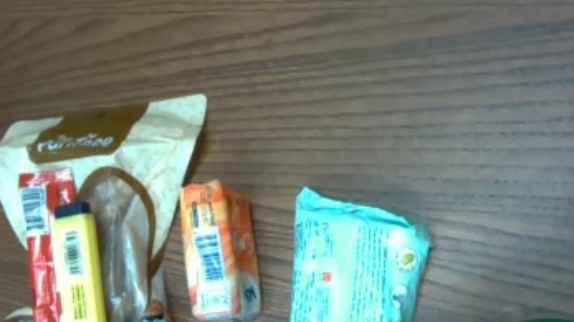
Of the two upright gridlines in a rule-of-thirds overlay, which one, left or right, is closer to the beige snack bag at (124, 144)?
left
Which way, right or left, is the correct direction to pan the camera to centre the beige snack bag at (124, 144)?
left
